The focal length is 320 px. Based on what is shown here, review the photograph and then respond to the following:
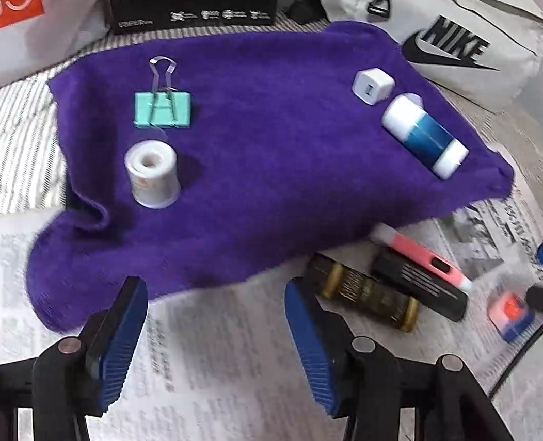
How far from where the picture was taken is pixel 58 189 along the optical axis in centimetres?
18.7

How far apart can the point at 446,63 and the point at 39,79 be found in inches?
18.93

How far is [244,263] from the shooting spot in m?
0.166

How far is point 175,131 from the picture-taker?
0.739 ft

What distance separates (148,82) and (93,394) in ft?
0.843

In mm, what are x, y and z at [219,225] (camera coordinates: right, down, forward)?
(-31, 3, 191)

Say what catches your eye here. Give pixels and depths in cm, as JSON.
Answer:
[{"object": "purple towel", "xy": [272, 154], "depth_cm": 22.8}]

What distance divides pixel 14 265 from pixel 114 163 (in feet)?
0.328

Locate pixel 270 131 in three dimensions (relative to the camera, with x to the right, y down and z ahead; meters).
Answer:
(0.000, -0.069, 0.242)

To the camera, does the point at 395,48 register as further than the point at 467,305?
Yes

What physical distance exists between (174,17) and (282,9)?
0.180m

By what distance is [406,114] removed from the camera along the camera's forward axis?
0.240 m

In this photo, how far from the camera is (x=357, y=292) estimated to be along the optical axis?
6.99 inches

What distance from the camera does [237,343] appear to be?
0.161m

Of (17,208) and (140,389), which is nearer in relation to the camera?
(140,389)

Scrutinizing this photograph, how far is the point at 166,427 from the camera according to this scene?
0.419ft

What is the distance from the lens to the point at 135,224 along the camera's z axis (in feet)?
0.590
